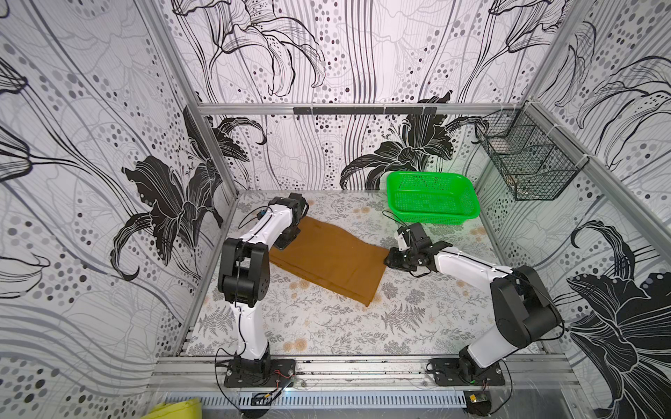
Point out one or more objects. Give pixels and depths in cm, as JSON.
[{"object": "green plastic basket", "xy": [415, 197], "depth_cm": 121.1}]
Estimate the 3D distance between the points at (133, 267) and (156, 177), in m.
0.263
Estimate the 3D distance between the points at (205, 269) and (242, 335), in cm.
54.8
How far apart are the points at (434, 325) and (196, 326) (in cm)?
78.8
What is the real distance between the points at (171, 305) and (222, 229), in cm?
39.4
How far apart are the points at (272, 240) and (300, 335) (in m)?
0.386
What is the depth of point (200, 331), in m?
0.840
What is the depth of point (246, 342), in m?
0.613
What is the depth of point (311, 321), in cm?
85.5
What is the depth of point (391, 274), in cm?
96.1
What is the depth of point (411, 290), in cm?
92.2
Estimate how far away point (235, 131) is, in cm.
102.9
